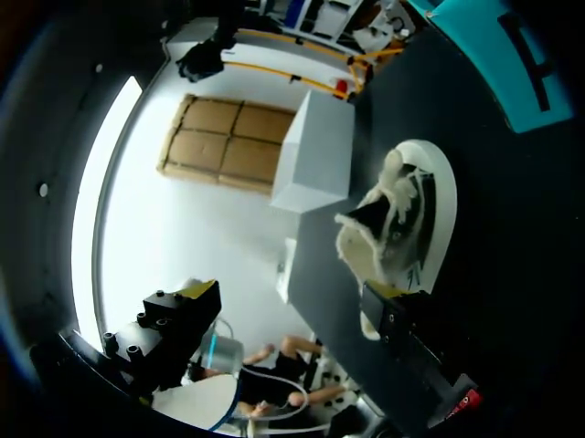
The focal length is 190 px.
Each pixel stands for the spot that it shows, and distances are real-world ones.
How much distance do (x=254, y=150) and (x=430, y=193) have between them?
4.919 ft

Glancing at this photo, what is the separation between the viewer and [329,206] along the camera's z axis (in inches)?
21.53

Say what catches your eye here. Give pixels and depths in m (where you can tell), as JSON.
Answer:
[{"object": "worktop", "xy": [512, 229]}, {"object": "shoe", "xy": [402, 214], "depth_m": 0.166}]

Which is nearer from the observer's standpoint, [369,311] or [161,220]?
[369,311]

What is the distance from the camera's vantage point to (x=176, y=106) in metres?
1.493

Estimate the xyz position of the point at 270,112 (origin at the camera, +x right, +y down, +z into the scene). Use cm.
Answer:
(-19.5, -92.1, 154.6)

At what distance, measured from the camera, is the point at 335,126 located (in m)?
0.460

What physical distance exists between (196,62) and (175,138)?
690 millimetres

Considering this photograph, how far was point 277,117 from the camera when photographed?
5.091ft

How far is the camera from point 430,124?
213 mm

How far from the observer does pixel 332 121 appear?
0.458m

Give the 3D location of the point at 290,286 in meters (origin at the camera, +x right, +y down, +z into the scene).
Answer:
(-0.008, 0.289, 0.752)

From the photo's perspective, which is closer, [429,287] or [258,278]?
[429,287]

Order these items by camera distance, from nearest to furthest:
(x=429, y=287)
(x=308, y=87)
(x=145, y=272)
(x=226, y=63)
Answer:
(x=429, y=287) < (x=226, y=63) < (x=145, y=272) < (x=308, y=87)

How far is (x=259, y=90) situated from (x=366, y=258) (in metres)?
2.021

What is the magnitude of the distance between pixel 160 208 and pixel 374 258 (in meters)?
1.747

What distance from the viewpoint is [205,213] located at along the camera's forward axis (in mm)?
1510

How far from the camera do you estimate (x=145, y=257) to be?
133.0cm
